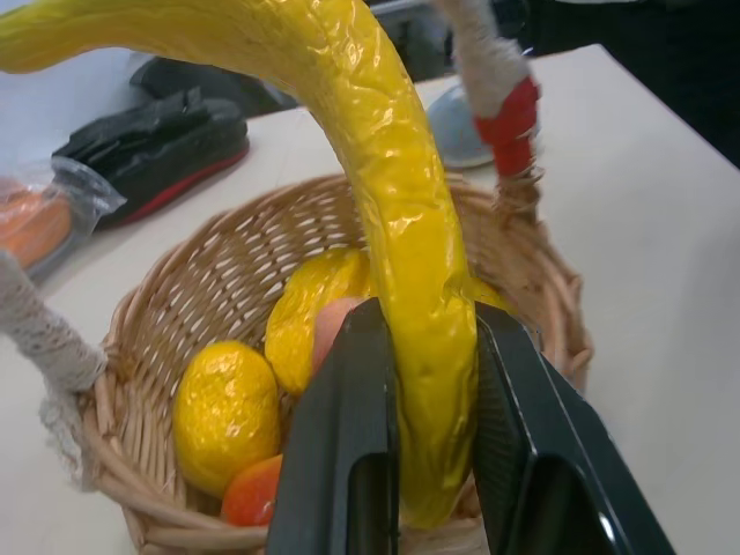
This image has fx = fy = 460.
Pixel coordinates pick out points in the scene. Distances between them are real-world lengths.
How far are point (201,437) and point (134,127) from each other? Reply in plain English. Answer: Around 45.9 centimeters.
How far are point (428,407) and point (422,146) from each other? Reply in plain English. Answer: Around 4.9 centimeters.
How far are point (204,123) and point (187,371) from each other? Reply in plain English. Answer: Around 41.9 centimeters.
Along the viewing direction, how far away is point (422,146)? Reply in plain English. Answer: Maybe 8.8 centimeters.
